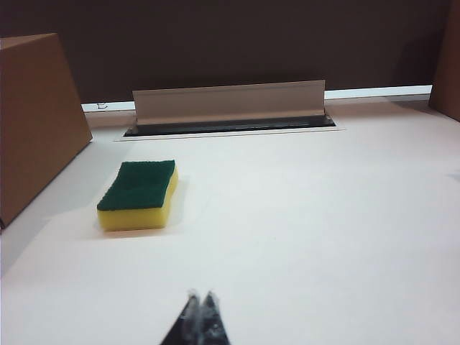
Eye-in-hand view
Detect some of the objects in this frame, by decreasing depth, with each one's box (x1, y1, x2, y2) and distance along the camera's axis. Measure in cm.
brown cardboard box: [0, 34, 91, 227]; 43.9 cm
green and yellow sponge: [97, 160, 178, 231]; 36.1 cm

